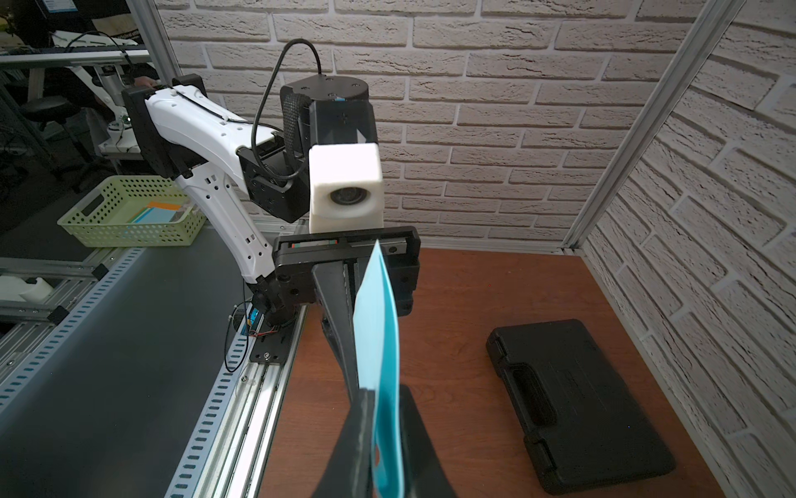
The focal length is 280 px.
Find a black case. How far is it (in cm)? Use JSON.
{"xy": [593, 441], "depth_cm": 40.9}
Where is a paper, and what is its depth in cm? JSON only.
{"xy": [374, 310], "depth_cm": 9.5}
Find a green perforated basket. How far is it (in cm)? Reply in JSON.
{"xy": [95, 222], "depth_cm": 76.9}
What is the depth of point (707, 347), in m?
0.49
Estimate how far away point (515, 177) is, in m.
0.72
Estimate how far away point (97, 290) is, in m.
0.66
